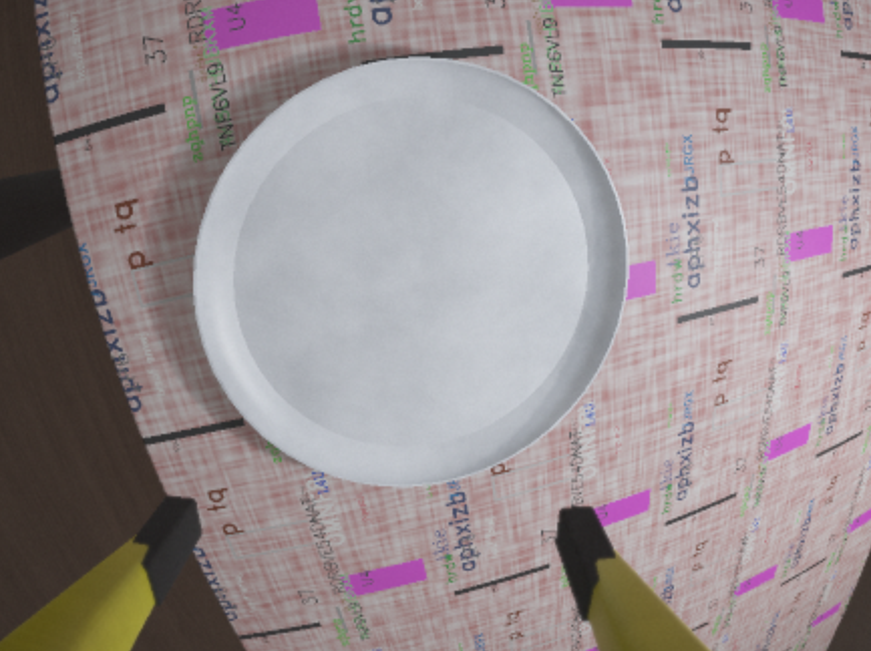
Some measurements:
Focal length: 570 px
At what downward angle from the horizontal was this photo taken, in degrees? 67
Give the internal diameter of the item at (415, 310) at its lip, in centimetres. 24.1
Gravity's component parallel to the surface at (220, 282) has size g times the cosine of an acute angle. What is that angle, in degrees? 59
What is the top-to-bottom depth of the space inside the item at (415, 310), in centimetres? 1.6
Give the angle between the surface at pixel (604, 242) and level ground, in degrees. 35
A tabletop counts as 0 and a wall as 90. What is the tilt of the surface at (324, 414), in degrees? 1
